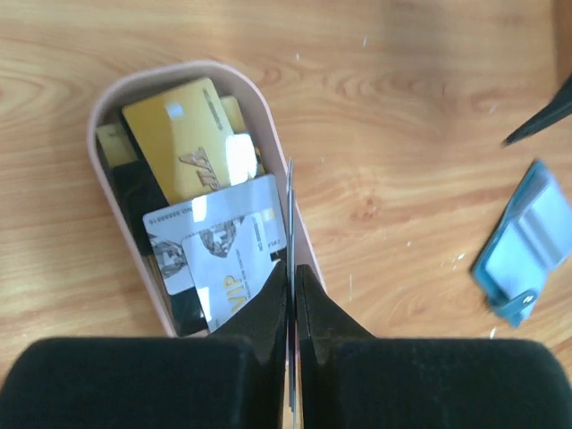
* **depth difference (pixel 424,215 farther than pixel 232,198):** 10.7 cm
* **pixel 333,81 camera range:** 30.1 cm
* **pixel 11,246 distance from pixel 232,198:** 12.6 cm
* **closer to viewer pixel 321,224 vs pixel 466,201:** pixel 321,224
